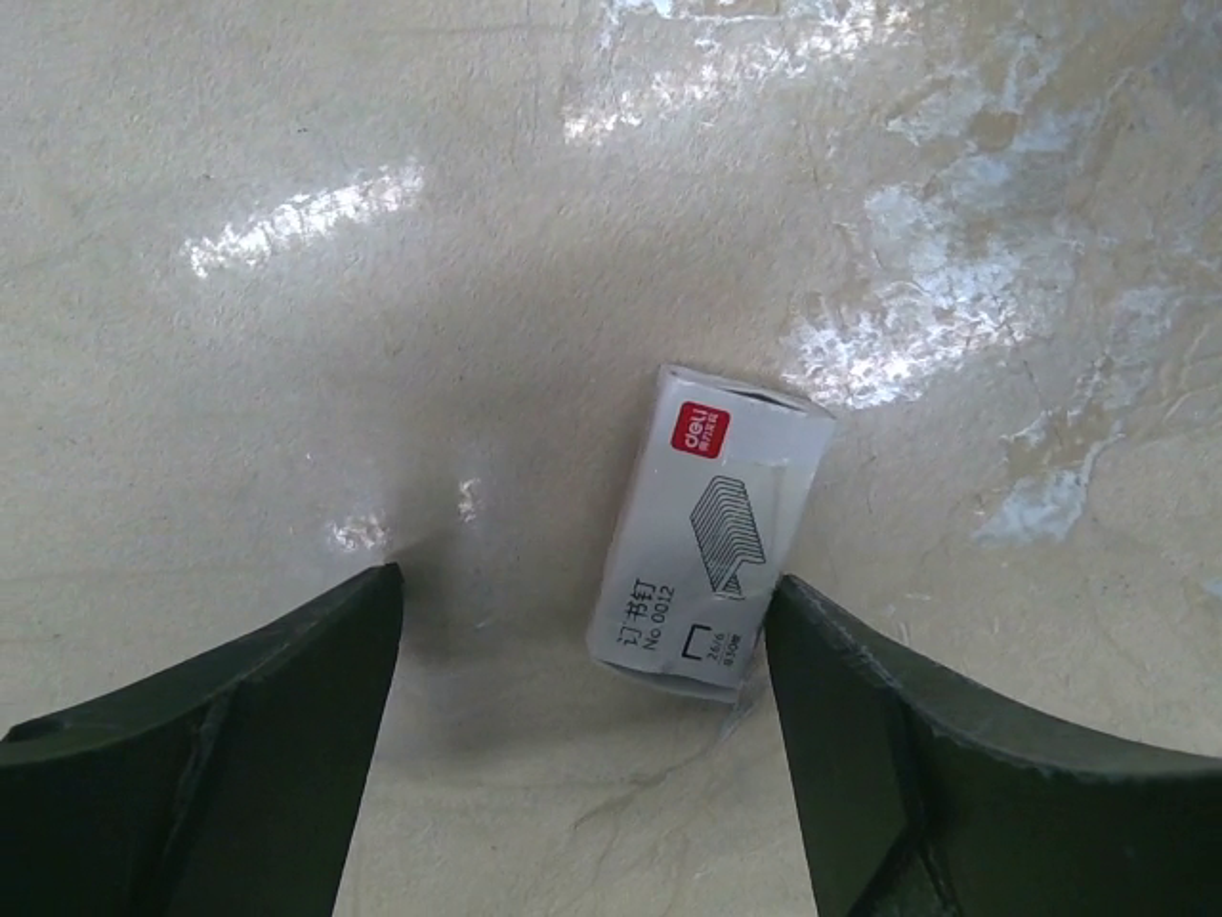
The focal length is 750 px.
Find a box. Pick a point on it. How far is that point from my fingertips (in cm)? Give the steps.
Where the fingertips would meet: pixel (581, 588), depth ~ 14.8 cm
Box: pixel (732, 449), depth ~ 12.7 cm
Ahead = object depth - fingertip depth = 12.7 - 14.8 = -2.1 cm
Right of the fingertips ~ 2.7 cm
Down from the fingertips ~ -2.7 cm
Total distance = sqrt(ahead**2 + right**2 + down**2) = sqrt((-2.1)**2 + 2.7**2 + (-2.7)**2) = 4.4 cm
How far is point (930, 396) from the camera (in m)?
0.141
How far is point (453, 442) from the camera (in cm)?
14.2
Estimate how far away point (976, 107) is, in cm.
12.7
